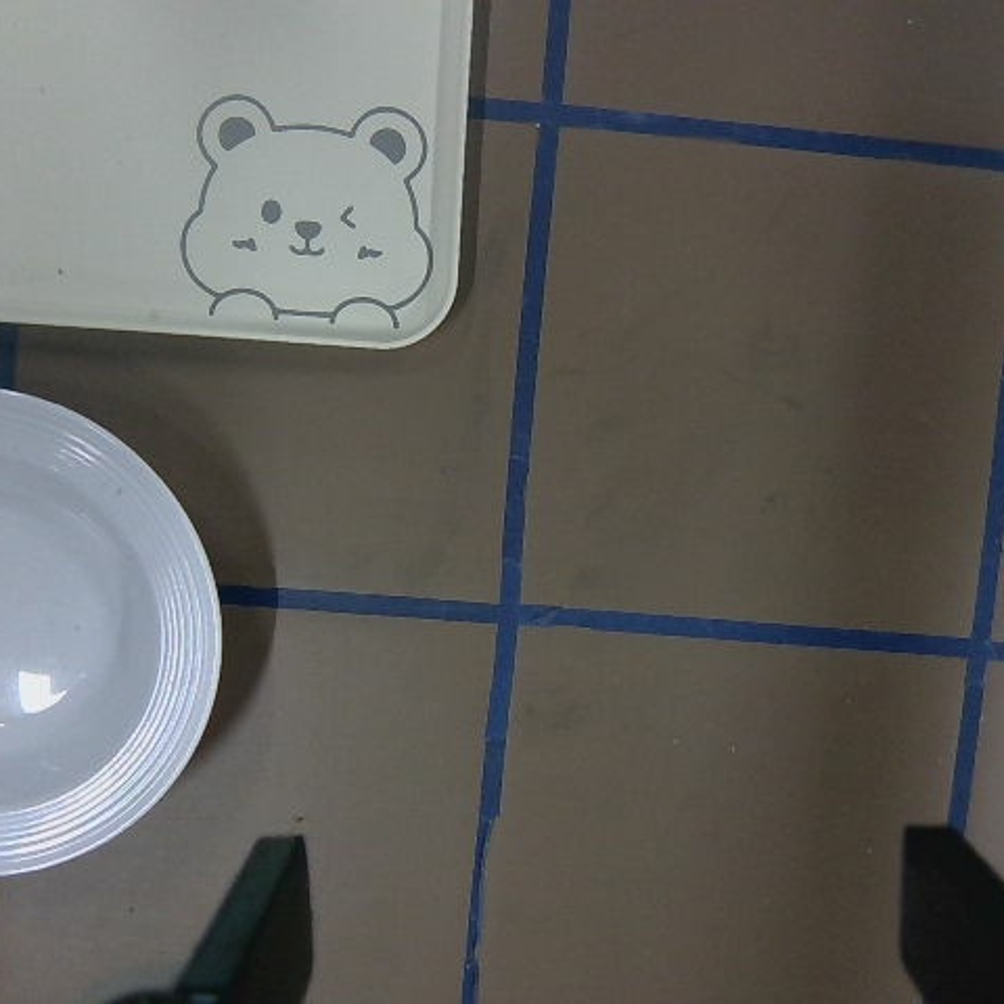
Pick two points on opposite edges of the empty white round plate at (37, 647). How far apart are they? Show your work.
Physical span ~ 21.6 cm
Opposite edges: (37, 400), (37, 871)
Span in pixels = 871 - 400 = 471 px
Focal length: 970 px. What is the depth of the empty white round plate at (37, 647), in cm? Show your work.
Distance = focal length * physical span / span in pixels = 970 * 21.6 / 471 = 44.5 cm
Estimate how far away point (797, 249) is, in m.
0.47
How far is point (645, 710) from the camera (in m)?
0.49
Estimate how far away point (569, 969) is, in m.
0.50
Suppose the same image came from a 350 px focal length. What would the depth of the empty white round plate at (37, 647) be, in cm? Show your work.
Distance = focal length * physical span / span in pixels = 350 * 21.6 / 471 = 16.1 cm
